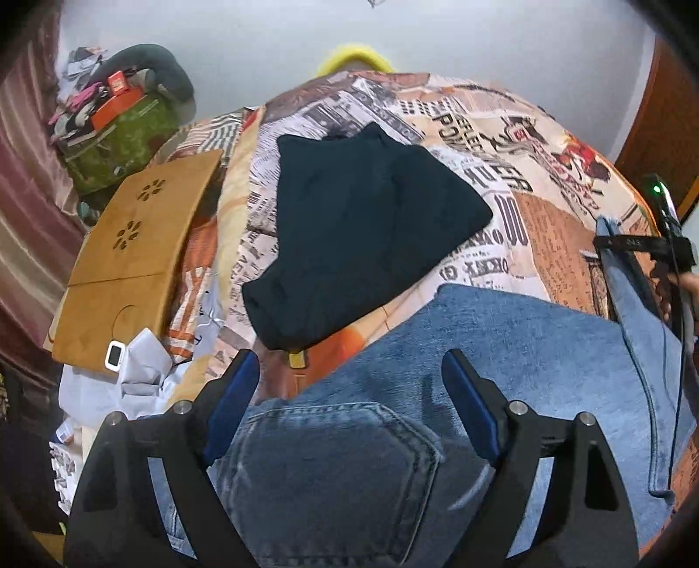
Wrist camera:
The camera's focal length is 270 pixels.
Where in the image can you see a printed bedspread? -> 546,219
